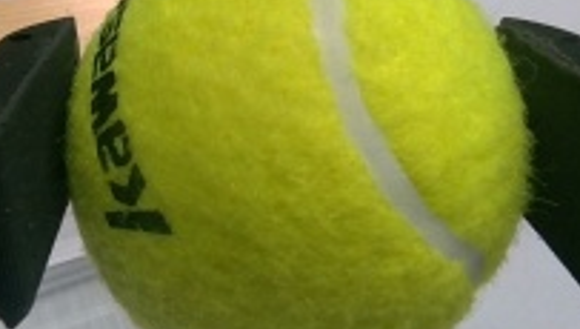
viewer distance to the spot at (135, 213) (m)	0.080
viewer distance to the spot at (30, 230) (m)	0.085
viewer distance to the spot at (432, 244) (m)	0.077
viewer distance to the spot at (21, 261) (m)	0.082
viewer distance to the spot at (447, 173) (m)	0.076
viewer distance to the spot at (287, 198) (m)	0.072
